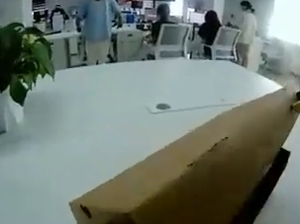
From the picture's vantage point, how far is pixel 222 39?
2706 millimetres

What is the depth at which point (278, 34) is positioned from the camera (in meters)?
3.922

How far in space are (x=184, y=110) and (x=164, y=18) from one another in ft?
7.656

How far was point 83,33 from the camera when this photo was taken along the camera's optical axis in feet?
8.576

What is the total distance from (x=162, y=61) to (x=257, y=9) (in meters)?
4.727

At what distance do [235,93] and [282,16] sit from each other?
15.090 ft

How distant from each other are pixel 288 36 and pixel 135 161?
489.5 centimetres

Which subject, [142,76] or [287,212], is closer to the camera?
[287,212]

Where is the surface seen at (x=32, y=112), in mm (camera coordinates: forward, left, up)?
(591, 377, 10)

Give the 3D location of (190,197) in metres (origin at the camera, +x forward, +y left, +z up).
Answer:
(0.099, -0.020, -0.043)

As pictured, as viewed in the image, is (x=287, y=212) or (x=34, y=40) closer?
(x=287, y=212)

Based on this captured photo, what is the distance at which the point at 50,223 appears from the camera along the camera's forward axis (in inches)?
10.24

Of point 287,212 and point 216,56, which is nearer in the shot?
point 287,212

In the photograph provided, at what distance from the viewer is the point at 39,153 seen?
16.17 inches

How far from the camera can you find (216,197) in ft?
0.342

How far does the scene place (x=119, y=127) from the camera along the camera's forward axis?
0.508 metres

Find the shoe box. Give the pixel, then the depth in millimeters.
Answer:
(190, 205), 97 millimeters

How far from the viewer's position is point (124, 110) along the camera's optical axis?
586 millimetres
